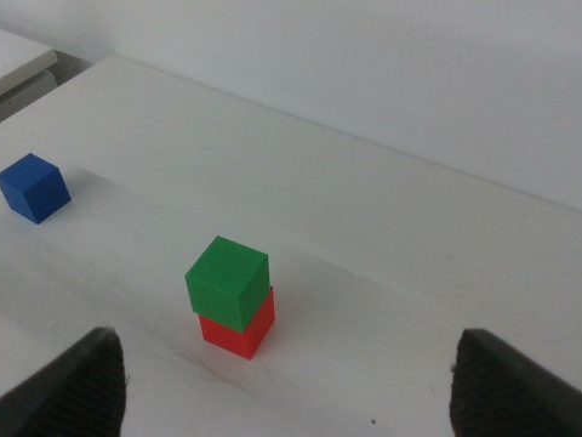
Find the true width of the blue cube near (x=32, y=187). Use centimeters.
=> Side to side, the width of the blue cube near (x=32, y=187) is about 7.4cm.
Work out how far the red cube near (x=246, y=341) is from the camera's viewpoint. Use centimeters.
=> The red cube near (x=246, y=341) sits 48.2cm from the camera.
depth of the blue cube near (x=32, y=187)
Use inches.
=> The distance from the camera to the blue cube near (x=32, y=187) is 23.2in.
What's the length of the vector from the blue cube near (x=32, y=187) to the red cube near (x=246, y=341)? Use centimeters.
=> The segment joining the blue cube near (x=32, y=187) and the red cube near (x=246, y=341) has a length of 29.2cm.
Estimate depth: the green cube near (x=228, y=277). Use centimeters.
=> The camera sees the green cube near (x=228, y=277) at a depth of 44.3cm.
